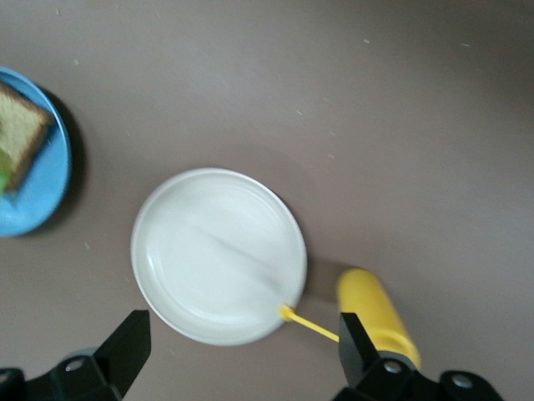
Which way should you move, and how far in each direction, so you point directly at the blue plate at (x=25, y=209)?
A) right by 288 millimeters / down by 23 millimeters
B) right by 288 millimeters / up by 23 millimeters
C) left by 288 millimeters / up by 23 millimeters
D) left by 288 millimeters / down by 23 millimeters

C) left by 288 millimeters / up by 23 millimeters

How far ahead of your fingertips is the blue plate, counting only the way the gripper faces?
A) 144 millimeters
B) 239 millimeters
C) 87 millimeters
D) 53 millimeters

B) 239 millimeters

